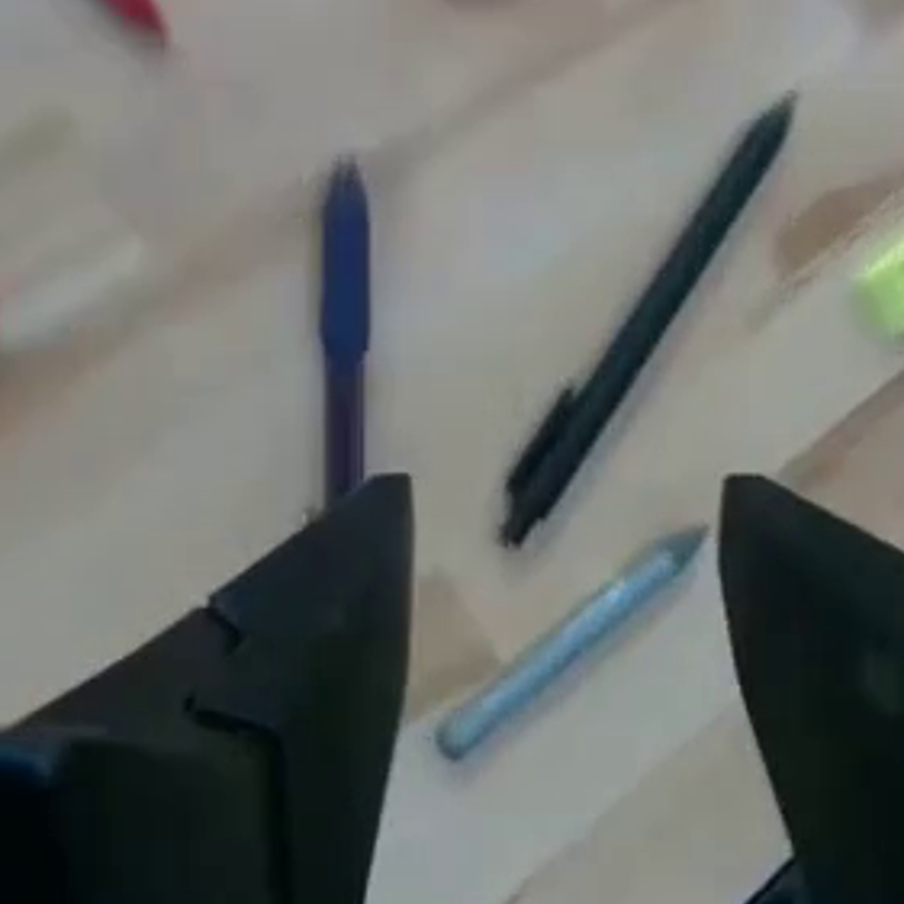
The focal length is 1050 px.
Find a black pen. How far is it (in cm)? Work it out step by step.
Pixel: (645, 323)
Endpoints: (500, 539), (783, 97)
Size in the image = √((783 - 500)² + (539 - 97)²) = 525 px
Physical size ≈ 14.7 cm
Depth = focal length × physical size / size in the image = 1050 × 14.7 / 525 = 29.4 cm
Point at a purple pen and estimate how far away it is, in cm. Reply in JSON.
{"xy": [345, 339], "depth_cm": 24.6}
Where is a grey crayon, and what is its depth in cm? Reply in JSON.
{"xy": [561, 651], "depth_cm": 26.5}
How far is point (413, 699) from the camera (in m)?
0.253
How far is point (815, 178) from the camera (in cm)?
30.0
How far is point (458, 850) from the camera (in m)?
0.257
